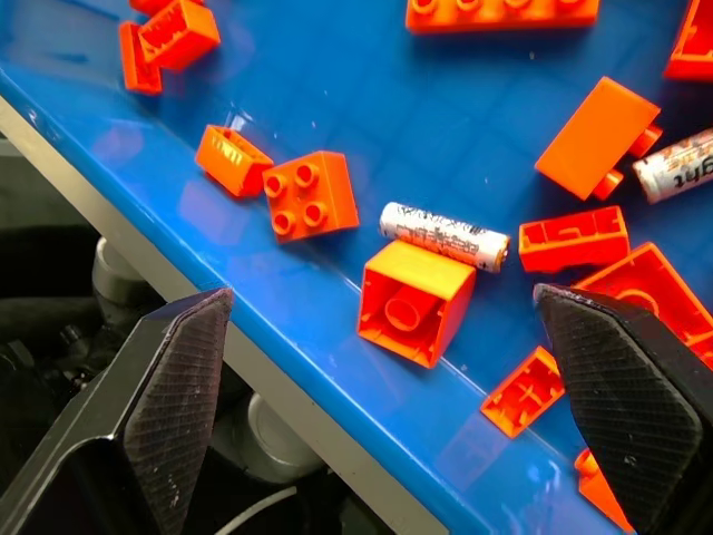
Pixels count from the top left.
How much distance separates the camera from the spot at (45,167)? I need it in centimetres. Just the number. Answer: 30
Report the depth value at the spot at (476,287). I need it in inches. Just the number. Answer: 7
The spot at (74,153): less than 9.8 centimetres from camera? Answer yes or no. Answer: No.
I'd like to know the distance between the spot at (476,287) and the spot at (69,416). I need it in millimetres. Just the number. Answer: 139
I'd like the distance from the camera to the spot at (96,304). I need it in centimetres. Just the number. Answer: 41
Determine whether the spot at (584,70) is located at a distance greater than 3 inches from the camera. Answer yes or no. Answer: Yes.
